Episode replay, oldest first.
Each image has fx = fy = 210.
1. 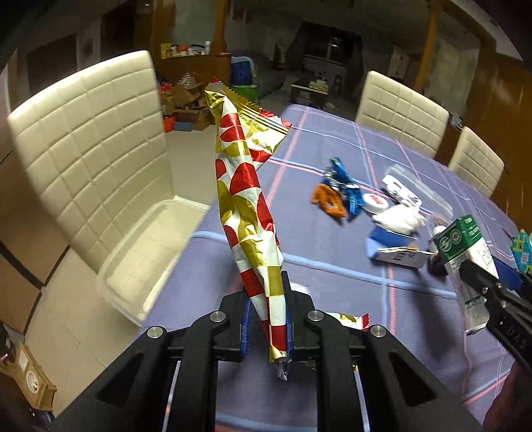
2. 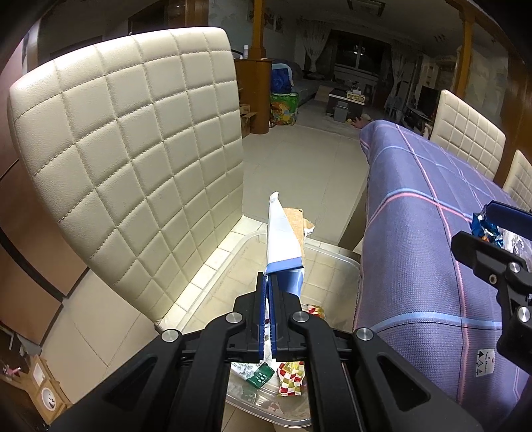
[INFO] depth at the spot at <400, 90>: 3.536m
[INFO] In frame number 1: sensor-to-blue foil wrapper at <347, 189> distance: 0.250m
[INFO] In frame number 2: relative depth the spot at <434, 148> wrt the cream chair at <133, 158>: 0.157m
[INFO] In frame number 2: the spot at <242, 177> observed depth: 0.486m
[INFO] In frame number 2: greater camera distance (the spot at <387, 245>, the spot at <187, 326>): the spot at <187, 326>
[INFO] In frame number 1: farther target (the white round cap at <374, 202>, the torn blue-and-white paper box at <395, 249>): the white round cap
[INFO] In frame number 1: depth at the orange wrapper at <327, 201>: 0.256m
